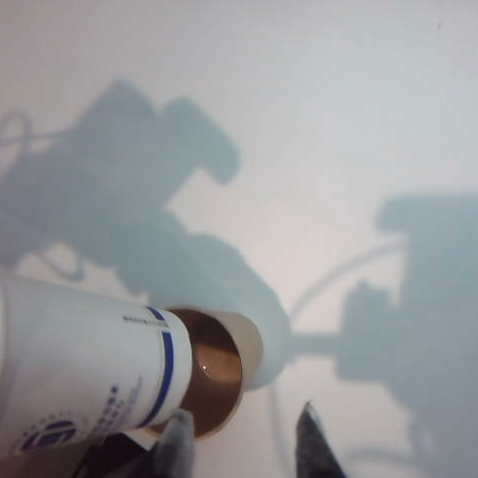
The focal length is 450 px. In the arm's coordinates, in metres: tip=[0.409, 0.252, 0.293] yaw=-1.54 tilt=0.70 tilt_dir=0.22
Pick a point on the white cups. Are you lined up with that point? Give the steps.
White cups: at (66, 373)
Where the gripper would land if lowered straight down: (334, 332)
Error right in the image ~ -0.077 m
Error up in the image ~ -0.004 m
Image right, in the arm's axes = (cos(yaw), sin(yaw)) = (cos(-1.54), sin(-1.54)) = (0.031, -1.000)
Image up, in the arm's axes = (-sin(yaw), cos(yaw)) = (1.000, 0.031)
Move = error right * image right + error up * image up = -0.077 * (0.031, -1.000) + (-0.004) * (1.000, 0.031) = (-0.006, 0.077) m
Target = tip + move = (0.409, 0.252) + (-0.006, 0.077) = (0.403, 0.329) m
Length of the move = sqrt((-0.006)**2 + 0.077**2) = 0.077 m
Lined up (within 0.02 m)? 0.077 >= 0.02, so no
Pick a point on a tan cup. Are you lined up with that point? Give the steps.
Tan cup: at (219, 363)
Where the gripper would land if lowered straight down: (334, 332)
Error right in the image ~ -0.086 m
Error up in the image ~ -0.025 m
Image right, in the arm's axes = (cos(yaw), sin(yaw)) = (cos(-1.54), sin(-1.54)) = (0.031, -1.000)
Image up, in the arm's axes = (-sin(yaw), cos(yaw)) = (1.000, 0.031)
Move = error right * image right + error up * image up = -0.086 * (0.031, -1.000) + (-0.025) * (1.000, 0.031) = (-0.028, 0.085) m
Target = tip + move = (0.409, 0.252) + (-0.028, 0.085) = (0.381, 0.337) m
Length of the move = sqrt((-0.028)**2 + 0.085**2) = 0.089 m
Lined up (within 0.02 m)? 0.089 >= 0.02, so no
